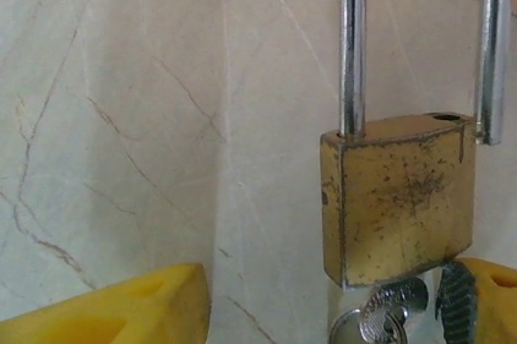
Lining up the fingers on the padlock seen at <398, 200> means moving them 12mm right and 23mm up.
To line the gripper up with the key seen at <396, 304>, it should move 14mm right and 4mm down.
